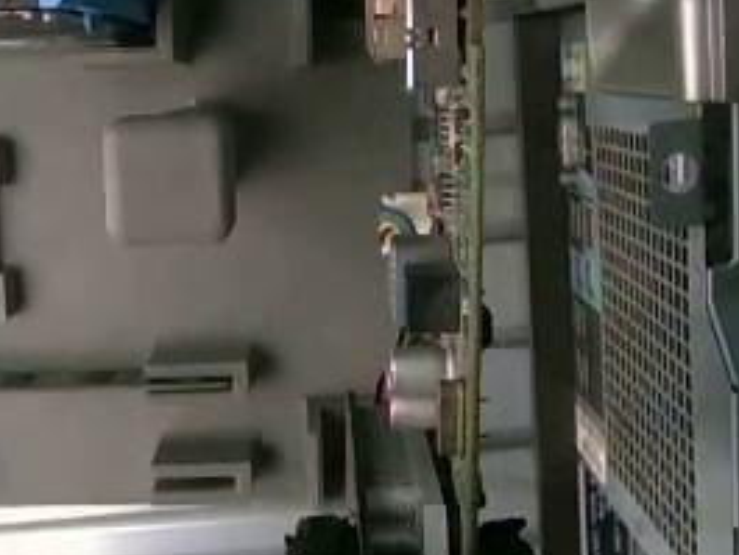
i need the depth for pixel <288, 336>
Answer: 40.2 cm
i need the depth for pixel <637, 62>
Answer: 28.6 cm
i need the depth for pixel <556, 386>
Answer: 39.8 cm
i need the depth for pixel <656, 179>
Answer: 24.8 cm
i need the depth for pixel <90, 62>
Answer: 34.6 cm
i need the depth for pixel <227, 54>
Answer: 38.1 cm
